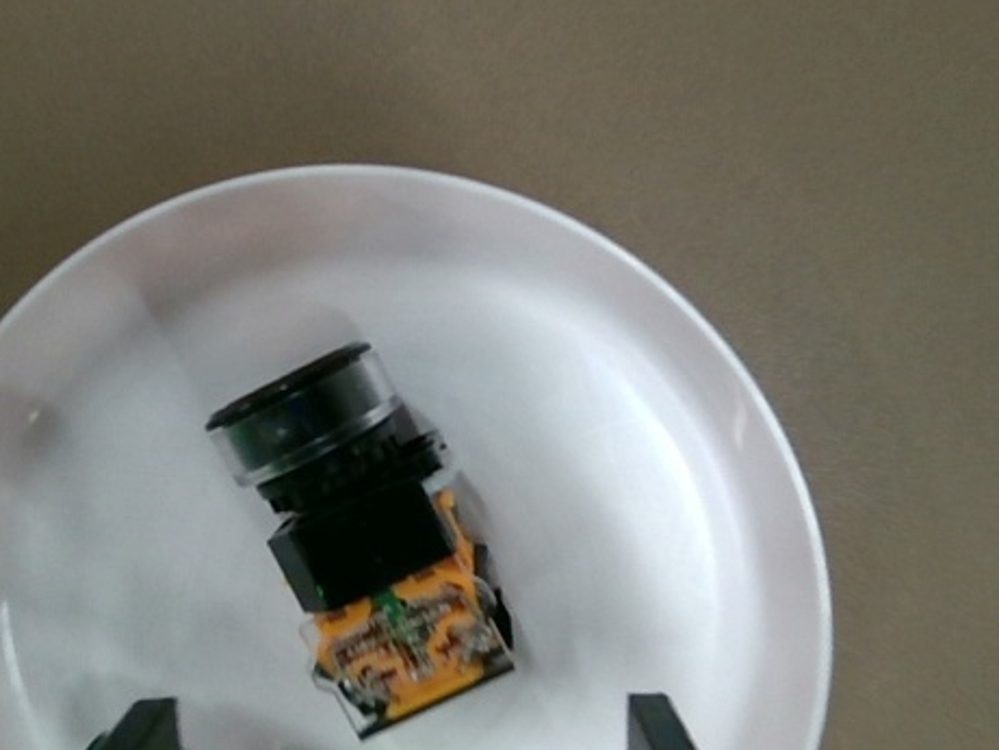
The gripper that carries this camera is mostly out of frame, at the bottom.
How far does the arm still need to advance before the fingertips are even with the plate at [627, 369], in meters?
0.011 meters
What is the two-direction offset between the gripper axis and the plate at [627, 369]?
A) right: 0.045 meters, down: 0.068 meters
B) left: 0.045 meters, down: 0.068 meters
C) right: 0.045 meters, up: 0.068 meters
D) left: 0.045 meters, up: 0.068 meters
C) right: 0.045 meters, up: 0.068 meters
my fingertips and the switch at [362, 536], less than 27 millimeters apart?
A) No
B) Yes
A) No
